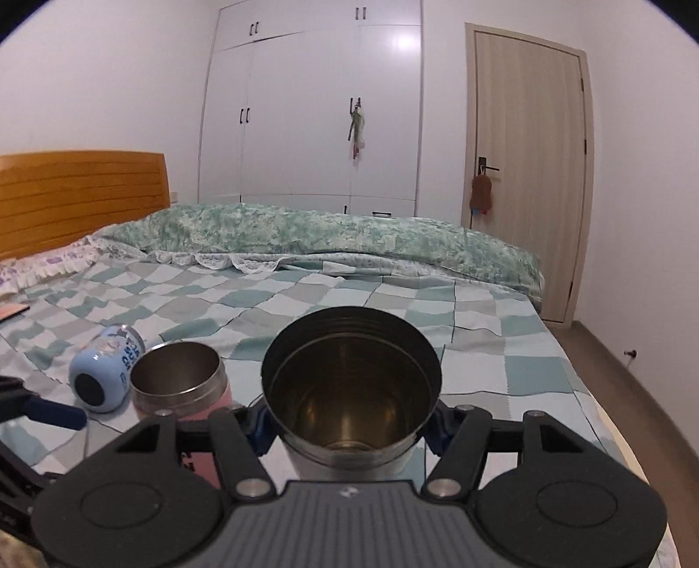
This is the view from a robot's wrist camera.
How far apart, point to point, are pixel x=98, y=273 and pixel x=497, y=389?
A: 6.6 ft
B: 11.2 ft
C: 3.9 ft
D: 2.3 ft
C
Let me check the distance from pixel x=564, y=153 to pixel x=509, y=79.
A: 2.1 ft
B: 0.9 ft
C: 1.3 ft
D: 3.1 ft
A
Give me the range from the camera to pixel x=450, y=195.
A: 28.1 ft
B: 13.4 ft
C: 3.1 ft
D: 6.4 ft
D
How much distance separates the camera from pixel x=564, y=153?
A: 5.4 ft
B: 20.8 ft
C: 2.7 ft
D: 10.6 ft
A
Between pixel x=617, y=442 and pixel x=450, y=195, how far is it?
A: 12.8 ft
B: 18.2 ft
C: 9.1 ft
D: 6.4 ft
D
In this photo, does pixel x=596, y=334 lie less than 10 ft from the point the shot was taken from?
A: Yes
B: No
A
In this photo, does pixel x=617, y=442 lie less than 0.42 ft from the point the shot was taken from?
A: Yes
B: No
B
